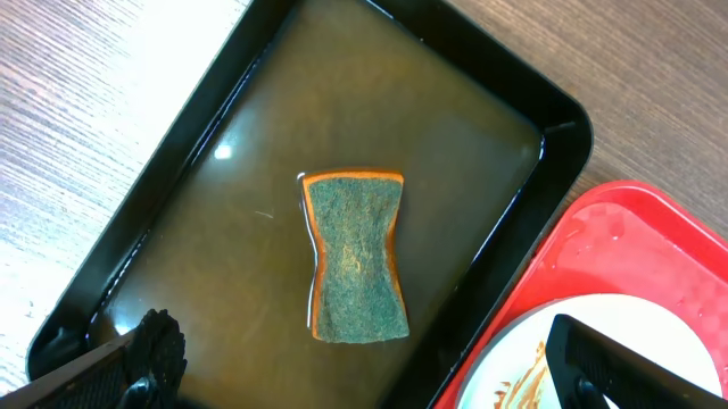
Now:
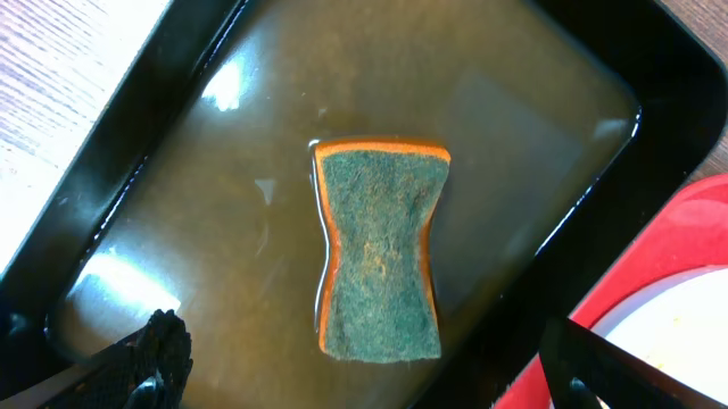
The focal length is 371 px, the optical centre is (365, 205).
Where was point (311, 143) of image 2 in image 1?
[299, 176]
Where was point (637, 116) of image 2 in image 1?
[542, 142]
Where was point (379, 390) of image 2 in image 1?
[364, 376]
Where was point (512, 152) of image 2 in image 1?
[453, 174]
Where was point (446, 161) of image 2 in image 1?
[400, 182]
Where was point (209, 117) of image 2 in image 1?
[220, 160]
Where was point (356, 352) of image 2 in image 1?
[342, 336]
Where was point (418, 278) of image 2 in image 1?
[386, 274]
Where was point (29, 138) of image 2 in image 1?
[76, 182]
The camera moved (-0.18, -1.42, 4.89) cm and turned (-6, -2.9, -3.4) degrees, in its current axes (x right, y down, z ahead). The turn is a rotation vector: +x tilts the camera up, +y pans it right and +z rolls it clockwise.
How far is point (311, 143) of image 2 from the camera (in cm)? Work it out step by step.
Match in image 1: (299, 176)
Lens distortion: small
With the camera's turn undone = (299, 176) rotated by (6, 2.9, 3.4) degrees = (320, 133)
Shift in y = 133 − 143 = -10 px
Pixels from centre = 133 − 205 = -72 px
Depth = (focal length × move down − pixels from centre × move ahead) / shift = (371 × (-1.42) − (-72) × 4.89) / (-10) = (-526.82 − (-352.08)) / (-10) = -174.74 / (-10) = 17.5 cm
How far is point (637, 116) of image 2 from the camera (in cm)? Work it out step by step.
Match in image 1: (542, 142)
Lens distortion: small
With the camera's turn undone = (542, 142) rotated by (6, 2.9, 3.4) degrees = (575, 111)
Shift in x = 575 − 637 = -62 px
Pixels from centre = 575 − 365 = 210 px
Depth = (focal length × move right − pixels from centre × move ahead) / shift = (371 × (-0.18) − 210 × 4.89) / (-62) = (-66.78 − 1026.9) / (-62) = -1093.68 / (-62) = 17.6 cm
